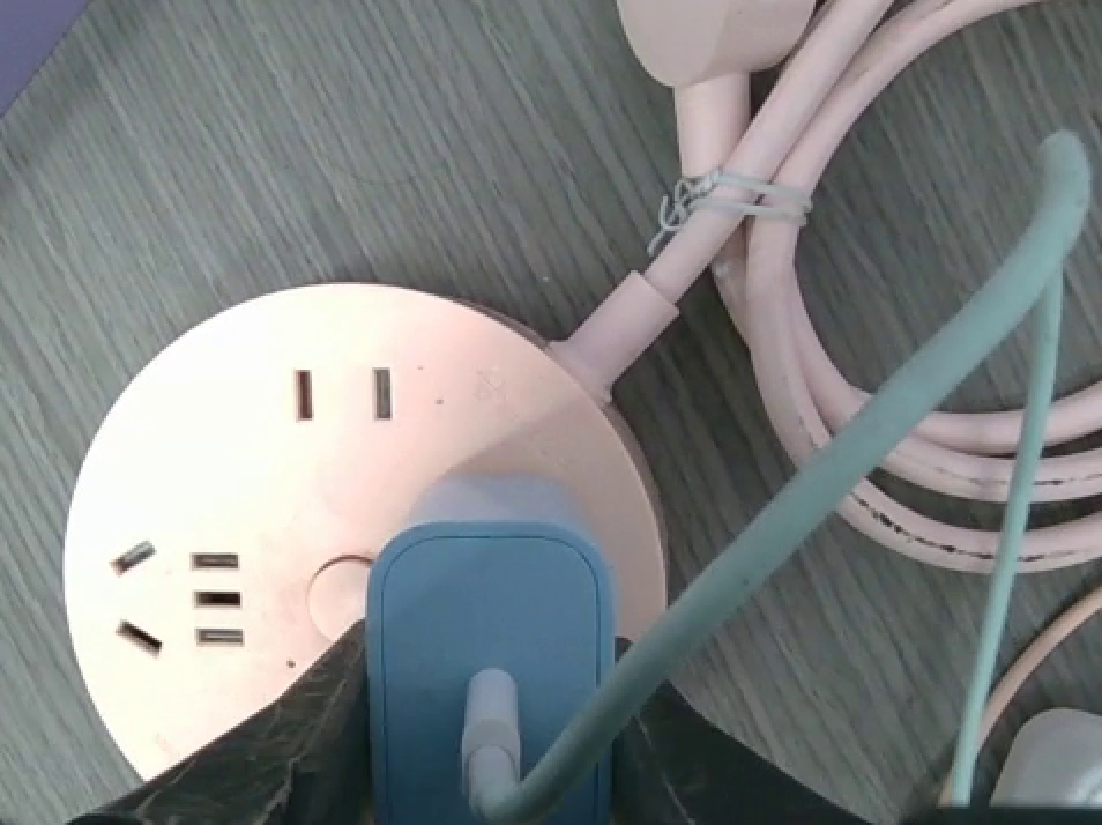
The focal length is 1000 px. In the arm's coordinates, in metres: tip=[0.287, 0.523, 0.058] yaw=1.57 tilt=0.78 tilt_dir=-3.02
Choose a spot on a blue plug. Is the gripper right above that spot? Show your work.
Blue plug: at (490, 611)
Spot straight below the gripper: (493, 647)
Offset right in the picture: about 0.004 m
Offset up in the picture: about 0.012 m
Picture right, in the arm's axes = (cos(yaw), sin(yaw)) = (cos(1.57), sin(1.57)) = (0.001, 1.000)
Picture up, in the arm's axes = (-sin(yaw), cos(yaw)) = (-1.000, 0.001)
Move = offset right * picture right + offset up * picture up = 0.004 * (0.001, 1.000) + 0.012 * (-1.000, 0.001) = (-0.012, 0.004) m
Target = tip + move = (0.287, 0.523) + (-0.012, 0.004) = (0.275, 0.527) m
Distance to move = sqrt((-0.012)^2 + 0.004^2) = 0.013 m
Lined up (within 0.02 m)? 0.013 < 0.02, so yes
